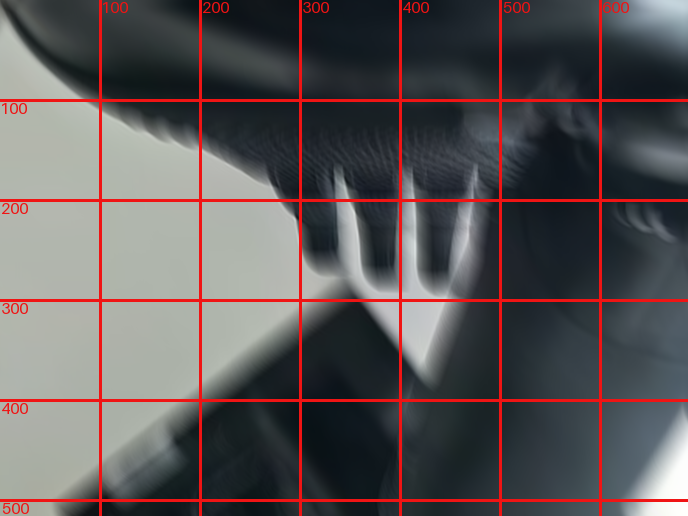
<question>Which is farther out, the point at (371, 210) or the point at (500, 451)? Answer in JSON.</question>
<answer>{"result": "point at (371, 210)"}</answer>
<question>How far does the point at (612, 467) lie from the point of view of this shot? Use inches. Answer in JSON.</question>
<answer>{"result_in": 3}</answer>
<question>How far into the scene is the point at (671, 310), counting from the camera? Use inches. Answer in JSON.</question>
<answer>{"result_in": 2}</answer>
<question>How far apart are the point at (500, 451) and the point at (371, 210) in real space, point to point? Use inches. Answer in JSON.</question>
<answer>{"result_in": 4}</answer>
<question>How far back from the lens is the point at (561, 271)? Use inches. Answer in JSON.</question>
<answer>{"result_in": 2}</answer>
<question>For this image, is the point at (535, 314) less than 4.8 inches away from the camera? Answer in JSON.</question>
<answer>{"result": true}</answer>
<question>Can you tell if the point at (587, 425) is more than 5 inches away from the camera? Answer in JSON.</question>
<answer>{"result": false}</answer>
